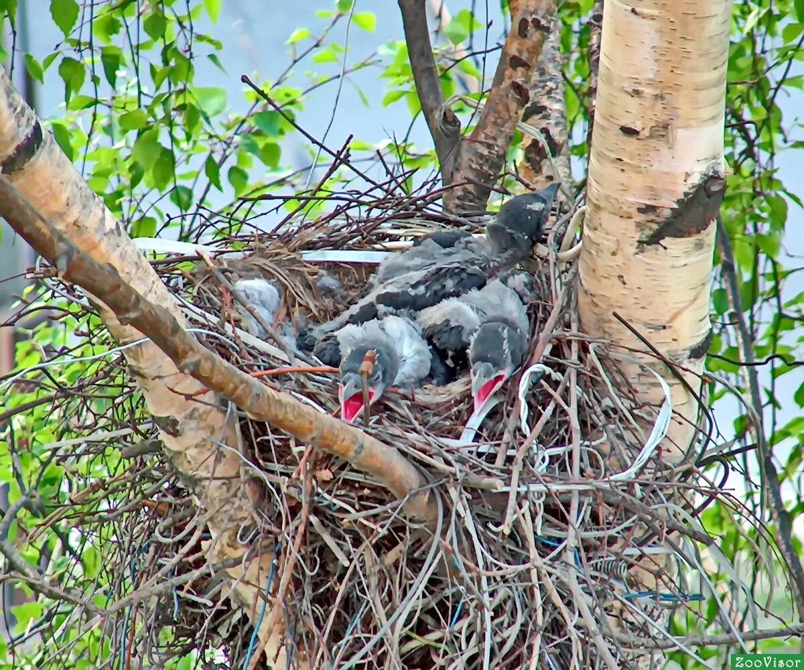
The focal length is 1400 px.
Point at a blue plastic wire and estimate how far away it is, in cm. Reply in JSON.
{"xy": [664, 596], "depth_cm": 135.9}
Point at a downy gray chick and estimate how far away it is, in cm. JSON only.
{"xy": [453, 264], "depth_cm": 162.7}
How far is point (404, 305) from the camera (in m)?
1.593
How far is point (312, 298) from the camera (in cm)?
170.1
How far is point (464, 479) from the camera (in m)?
1.276
